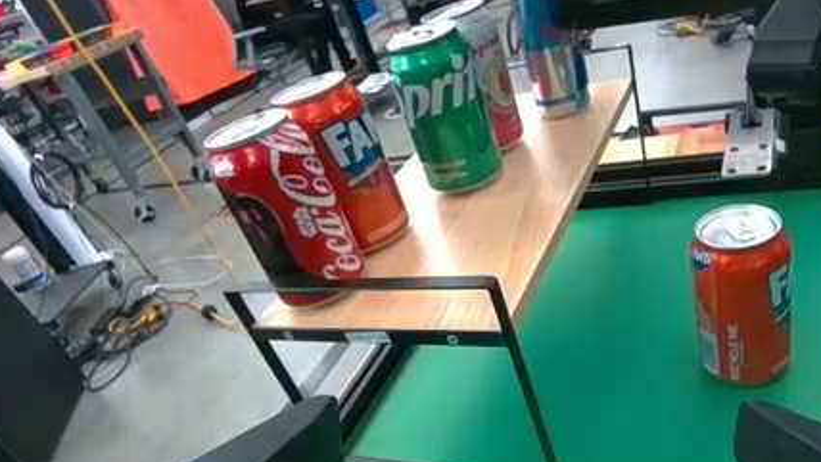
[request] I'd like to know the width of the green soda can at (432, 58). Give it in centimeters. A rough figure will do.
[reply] 6 cm
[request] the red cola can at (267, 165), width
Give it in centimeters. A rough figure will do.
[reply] 6 cm
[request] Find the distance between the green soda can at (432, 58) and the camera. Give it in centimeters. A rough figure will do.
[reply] 44 cm
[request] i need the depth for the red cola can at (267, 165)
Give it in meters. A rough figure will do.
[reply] 0.36 m
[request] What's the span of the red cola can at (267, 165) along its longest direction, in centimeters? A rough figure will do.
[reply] 11 cm
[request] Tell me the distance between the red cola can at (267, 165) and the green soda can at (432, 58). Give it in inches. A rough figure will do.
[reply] 6 in
